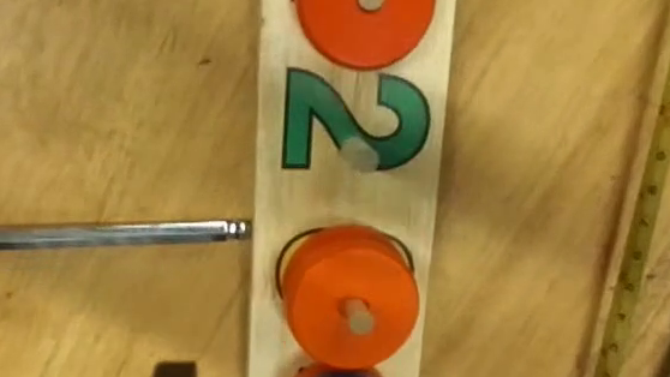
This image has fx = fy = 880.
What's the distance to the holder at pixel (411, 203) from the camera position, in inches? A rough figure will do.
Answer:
About 10in from the camera.
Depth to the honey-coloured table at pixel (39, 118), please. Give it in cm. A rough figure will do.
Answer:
The camera is 25cm from the honey-coloured table at pixel (39, 118).
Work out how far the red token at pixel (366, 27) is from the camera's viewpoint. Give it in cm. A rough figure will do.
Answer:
It's roughly 24cm from the lens.
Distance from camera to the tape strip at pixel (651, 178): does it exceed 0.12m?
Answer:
Yep
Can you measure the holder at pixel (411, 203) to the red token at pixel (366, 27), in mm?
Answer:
My estimate is 54mm.
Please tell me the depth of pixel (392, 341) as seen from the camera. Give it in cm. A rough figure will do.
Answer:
24cm.
